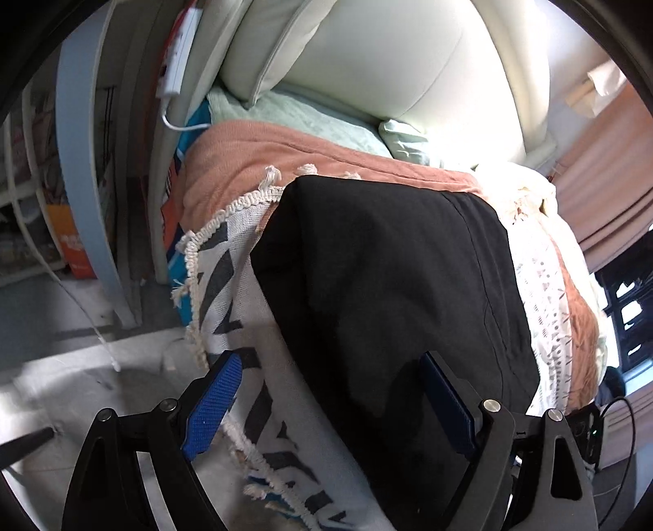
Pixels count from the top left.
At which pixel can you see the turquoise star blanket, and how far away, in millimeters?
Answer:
no turquoise star blanket visible
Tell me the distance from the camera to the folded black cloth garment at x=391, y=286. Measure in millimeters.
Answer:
117 mm
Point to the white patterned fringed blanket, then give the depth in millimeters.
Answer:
x=229, y=261, 126 mm
